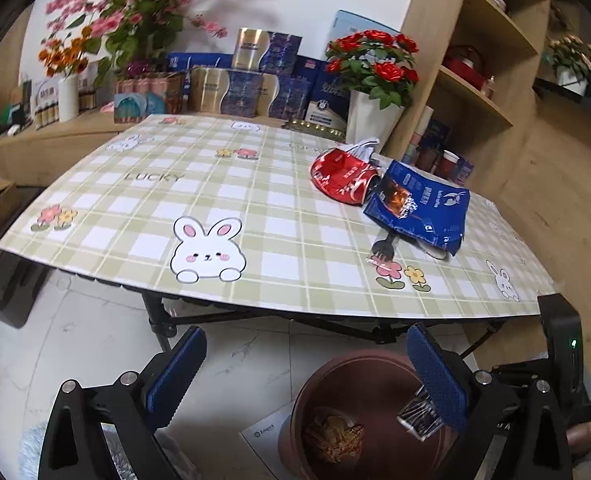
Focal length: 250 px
Depth of the spot at (133, 162) from the viewer?
Answer: 331 millimetres
Between the spot at (448, 369) and the spot at (234, 322), what's closest to the camera?
Answer: the spot at (448, 369)
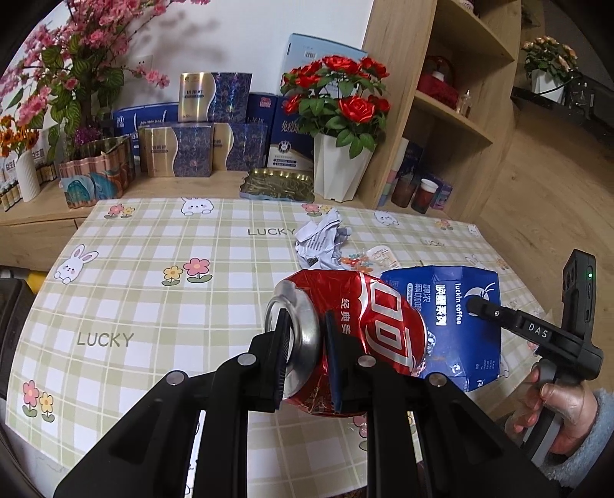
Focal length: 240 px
Depth of the spot at (166, 153) from the viewer?
Answer: 573 millimetres
Between the spot at (303, 126) and the spot at (373, 324), what's closest to the camera?
Answer: the spot at (373, 324)
